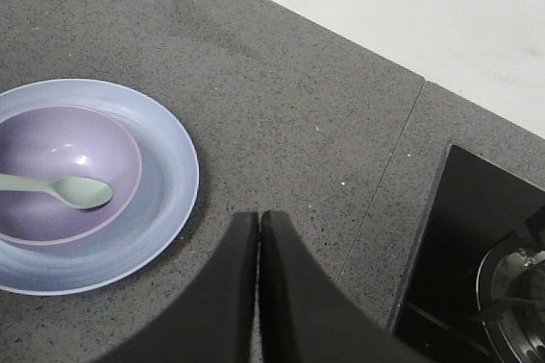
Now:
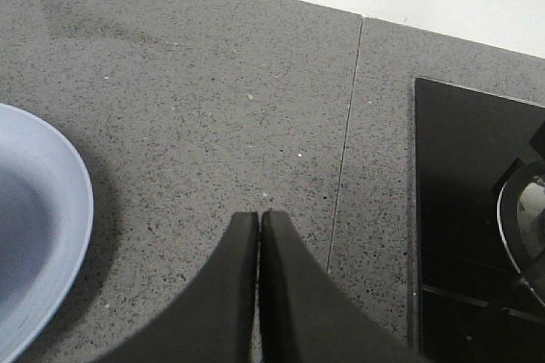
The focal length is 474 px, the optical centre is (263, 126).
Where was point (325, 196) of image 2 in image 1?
[353, 219]
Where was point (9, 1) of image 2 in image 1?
[156, 9]
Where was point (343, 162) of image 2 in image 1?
[374, 197]
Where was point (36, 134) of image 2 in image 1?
[167, 124]
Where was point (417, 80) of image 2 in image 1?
[453, 146]
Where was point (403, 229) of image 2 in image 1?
[404, 259]
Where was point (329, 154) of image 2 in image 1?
[365, 188]
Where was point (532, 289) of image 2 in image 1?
[485, 328]
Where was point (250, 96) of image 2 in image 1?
[317, 127]
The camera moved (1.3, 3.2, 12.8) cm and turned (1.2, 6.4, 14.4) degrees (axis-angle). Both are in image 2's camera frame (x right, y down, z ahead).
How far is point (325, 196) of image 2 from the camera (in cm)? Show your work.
Same point in image 1: (353, 219)
Lens distortion: small
Without the rotation = (353, 219) rotated by (-1.2, -6.4, -14.4) degrees = (321, 209)
Disparity in y = 209 - 196 = 13 px
Pixels from centre = 209 - 126 = 83 px
Depth = (focal length * move down - pixels from centre * move ahead) / disparity = (474 * 3.2 - 83 * 12.8) / 13 = (1516.8 - 1062.4) / 13 = 454.4 / 13 = 35.0 cm
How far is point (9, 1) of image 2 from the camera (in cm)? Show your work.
Same point in image 1: (156, 9)
Lens distortion: small
Without the rotation = (156, 9) rotated by (-1.2, -6.4, -14.4) degrees = (74, 53)
Disparity in x = 74 - 9 = 65 px
Pixels from centre = 74 - 263 = -189 px
Depth = (focal length * move right - pixels from centre * move ahead) / disparity = (474 * 1.3 - (-189) * 12.8) / 65 = (616.2 - (-2419.2)) / 65 = 3035.4 / 65 = 46.7 cm
